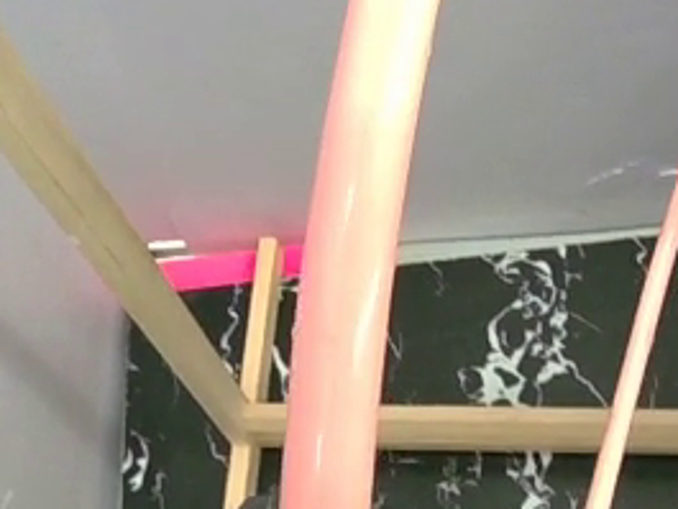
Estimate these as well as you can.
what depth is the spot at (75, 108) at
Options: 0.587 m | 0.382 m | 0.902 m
0.587 m

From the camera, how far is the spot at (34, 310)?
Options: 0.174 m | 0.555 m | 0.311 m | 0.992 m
0.555 m

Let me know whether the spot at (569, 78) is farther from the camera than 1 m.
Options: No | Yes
No

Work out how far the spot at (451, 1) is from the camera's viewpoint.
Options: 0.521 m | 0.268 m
0.521 m

